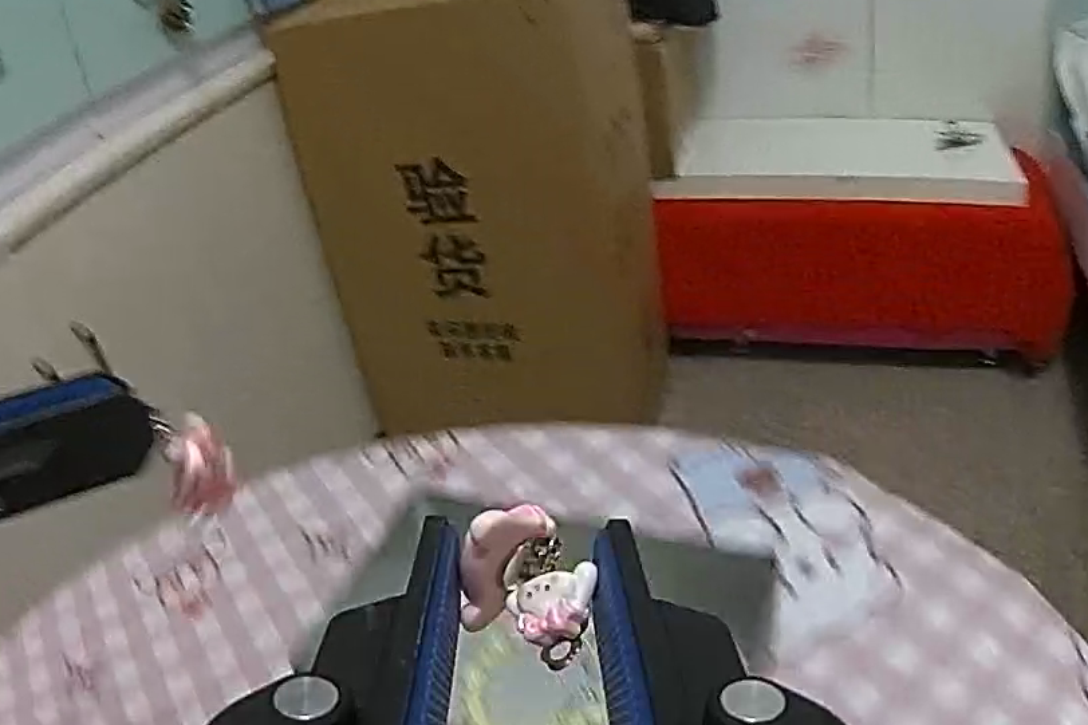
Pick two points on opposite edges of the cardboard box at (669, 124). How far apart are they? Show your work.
Actual size: about 26.6 cm
Edge pixels: (669, 28), (669, 177)
Apparent size = 177 - 28 = 149 px
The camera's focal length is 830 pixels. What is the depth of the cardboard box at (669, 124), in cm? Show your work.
Depth = focal length * actual size / apparent size = 830 * 26.6 / 149 = 148.2 cm
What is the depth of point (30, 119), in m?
0.849
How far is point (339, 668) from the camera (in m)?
0.088
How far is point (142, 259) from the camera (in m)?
0.932
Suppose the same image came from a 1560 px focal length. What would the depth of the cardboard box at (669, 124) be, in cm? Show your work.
Depth = focal length * actual size / apparent size = 1560 * 26.6 / 149 = 278.5 cm
